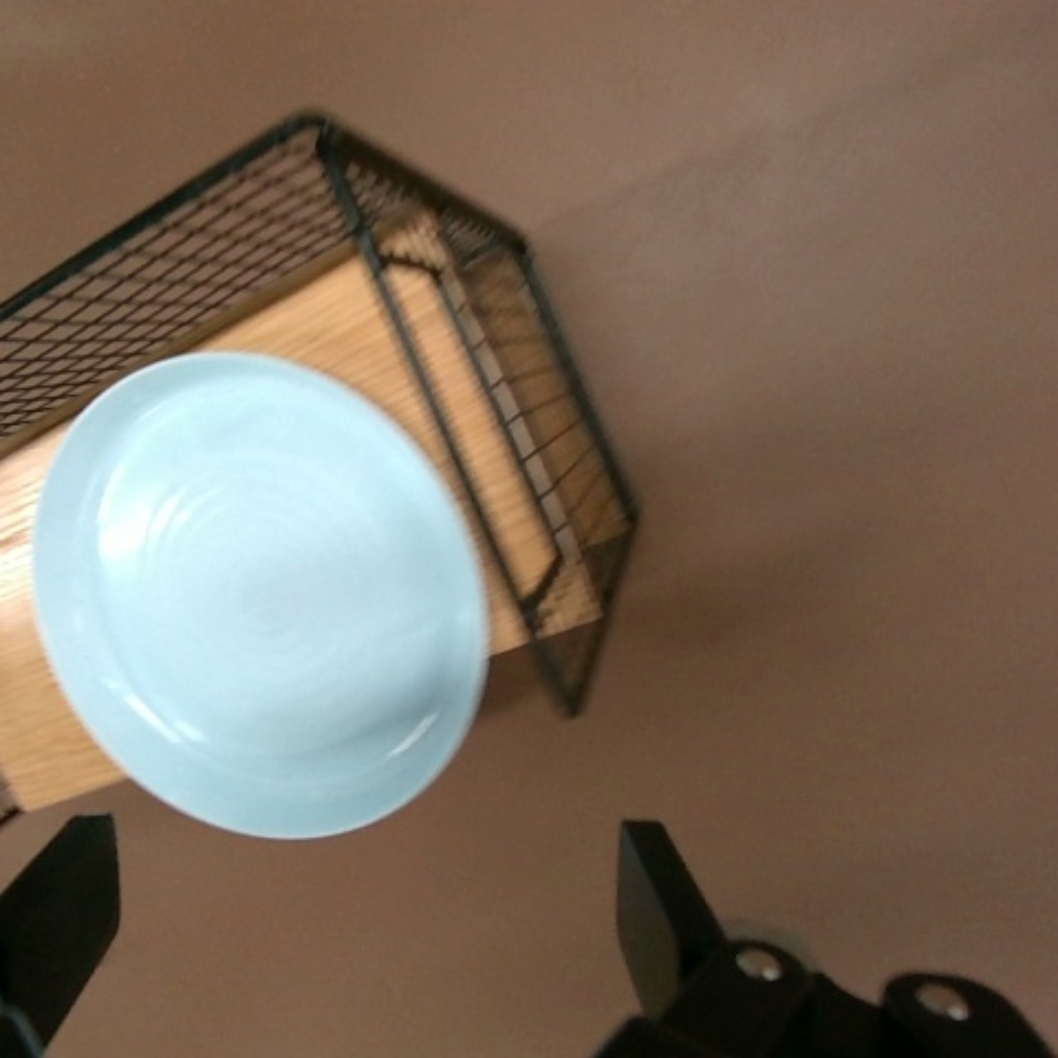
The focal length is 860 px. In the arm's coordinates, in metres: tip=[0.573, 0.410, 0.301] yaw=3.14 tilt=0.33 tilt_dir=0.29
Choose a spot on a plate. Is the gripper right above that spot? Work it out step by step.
Plate: at (263, 596)
Going straight down, the gripper lands at: (587, 527)
Error right in the image ≈ -0.095 m
Error up in the image ≈ 0.005 m, after correcting for the viewing angle (in raw pixels, the point is below the landing spot)
Image right, in the arm's axes = (cos(yaw), sin(yaw)) = (cos(3.14), sin(3.14)) = (-1.000, 0.002)
Image up, in the arm's axes = (-sin(yaw), cos(yaw)) = (-0.002, -1.000)
Move = error right × image right + error up × image up = -0.095 × (-1.000, 0.002) + 0.005 × (-0.002, -1.000) = (0.095, -0.005) m
Goal = tip + move = (0.573, 0.410) + (0.095, -0.005) = (0.668, 0.405) m
Length of the move = √(0.095² + (-0.005)²) = 0.095 m
Lined up (within 0.02 m)? 0.095 ≥ 0.02, so no
